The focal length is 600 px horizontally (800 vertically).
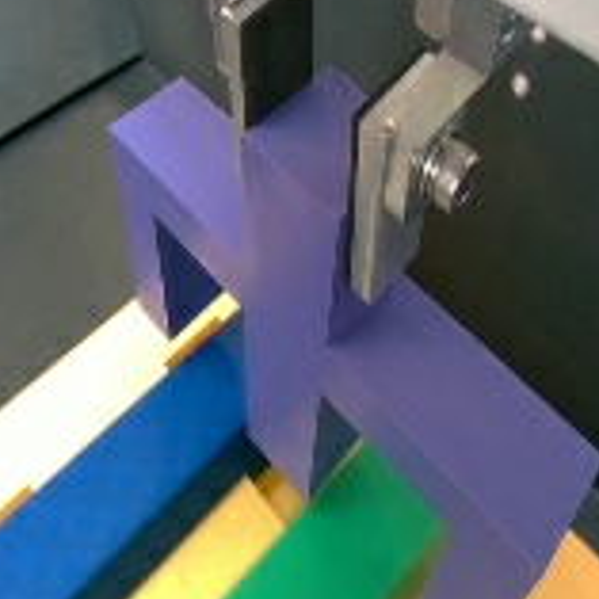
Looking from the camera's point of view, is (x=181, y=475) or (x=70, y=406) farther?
(x=70, y=406)

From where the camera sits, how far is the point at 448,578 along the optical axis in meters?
0.159

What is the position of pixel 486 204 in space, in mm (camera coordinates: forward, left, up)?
(308, -96, 36)

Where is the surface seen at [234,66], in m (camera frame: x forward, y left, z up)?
(0.135, 0.015, 0.039)

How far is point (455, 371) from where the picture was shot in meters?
0.153

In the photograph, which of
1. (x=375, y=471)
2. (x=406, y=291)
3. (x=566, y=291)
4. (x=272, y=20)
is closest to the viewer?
(x=272, y=20)

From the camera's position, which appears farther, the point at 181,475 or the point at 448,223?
the point at 448,223

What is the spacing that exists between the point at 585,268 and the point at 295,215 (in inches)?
7.54

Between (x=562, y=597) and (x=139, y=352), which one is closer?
(x=562, y=597)

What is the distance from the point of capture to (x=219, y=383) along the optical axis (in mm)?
237

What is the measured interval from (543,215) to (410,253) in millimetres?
175

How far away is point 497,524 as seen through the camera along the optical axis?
133 millimetres

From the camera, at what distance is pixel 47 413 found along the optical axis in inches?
10.40

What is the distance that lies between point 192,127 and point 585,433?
0.223 meters

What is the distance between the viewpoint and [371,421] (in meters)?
0.153

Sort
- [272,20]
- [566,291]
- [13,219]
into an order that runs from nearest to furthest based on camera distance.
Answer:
1. [272,20]
2. [566,291]
3. [13,219]

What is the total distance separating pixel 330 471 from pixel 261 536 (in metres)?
0.047

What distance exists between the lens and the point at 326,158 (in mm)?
138

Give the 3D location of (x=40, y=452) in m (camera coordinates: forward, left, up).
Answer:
(0.254, 0.113, -0.050)

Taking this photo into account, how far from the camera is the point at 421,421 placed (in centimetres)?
14.5

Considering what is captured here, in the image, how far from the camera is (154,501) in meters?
0.211

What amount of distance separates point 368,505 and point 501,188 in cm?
15.4

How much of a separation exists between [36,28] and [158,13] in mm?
96
